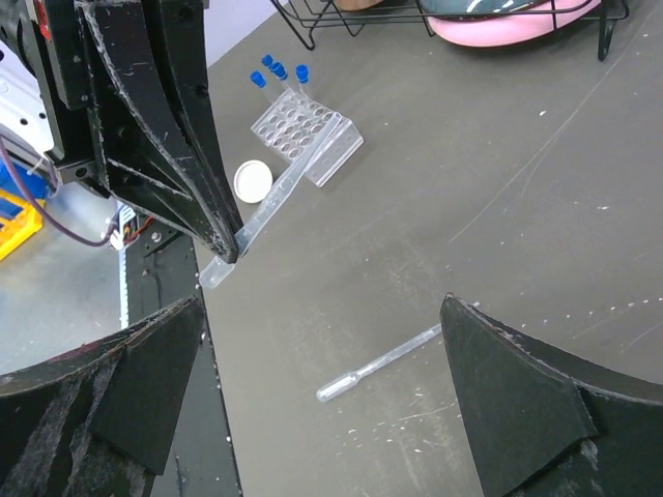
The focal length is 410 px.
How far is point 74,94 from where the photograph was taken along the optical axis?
17.2 cm

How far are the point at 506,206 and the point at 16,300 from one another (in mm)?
779

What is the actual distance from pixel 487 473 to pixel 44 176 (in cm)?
93.0

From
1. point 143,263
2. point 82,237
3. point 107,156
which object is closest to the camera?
point 107,156

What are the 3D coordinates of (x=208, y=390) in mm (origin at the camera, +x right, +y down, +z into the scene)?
(-125, 141, 410)

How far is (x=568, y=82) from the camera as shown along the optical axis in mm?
373

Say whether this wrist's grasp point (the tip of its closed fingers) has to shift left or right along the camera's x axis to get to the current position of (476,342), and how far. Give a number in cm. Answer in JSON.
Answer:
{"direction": "right", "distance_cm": 4.5}

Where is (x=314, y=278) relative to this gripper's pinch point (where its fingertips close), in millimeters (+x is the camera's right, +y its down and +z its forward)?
(-14, 6, 265)

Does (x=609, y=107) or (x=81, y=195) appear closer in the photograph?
(x=609, y=107)

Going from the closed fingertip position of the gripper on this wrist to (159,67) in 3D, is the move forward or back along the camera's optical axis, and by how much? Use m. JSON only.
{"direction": "forward", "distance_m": 0.032}

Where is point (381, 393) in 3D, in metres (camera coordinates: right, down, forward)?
(0.041, 0.115, 0.329)

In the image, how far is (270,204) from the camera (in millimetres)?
197

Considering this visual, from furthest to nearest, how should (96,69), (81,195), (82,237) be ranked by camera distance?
(81,195)
(82,237)
(96,69)

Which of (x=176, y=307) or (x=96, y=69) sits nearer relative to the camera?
(x=176, y=307)

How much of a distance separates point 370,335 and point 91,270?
47.8 centimetres

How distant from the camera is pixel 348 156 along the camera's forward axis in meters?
0.462

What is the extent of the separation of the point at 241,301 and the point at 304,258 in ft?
0.281

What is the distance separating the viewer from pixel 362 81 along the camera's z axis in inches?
20.20

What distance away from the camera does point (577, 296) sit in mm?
293

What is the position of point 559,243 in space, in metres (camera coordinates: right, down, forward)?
(0.178, -0.006, 0.314)

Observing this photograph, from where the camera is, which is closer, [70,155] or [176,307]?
[176,307]

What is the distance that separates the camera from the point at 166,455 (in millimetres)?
117

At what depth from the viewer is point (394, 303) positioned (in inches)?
14.13

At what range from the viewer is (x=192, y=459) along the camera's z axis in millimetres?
383

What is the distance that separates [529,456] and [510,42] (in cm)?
40.9

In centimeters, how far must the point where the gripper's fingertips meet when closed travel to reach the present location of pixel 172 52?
12.9

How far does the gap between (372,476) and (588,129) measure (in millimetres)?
336
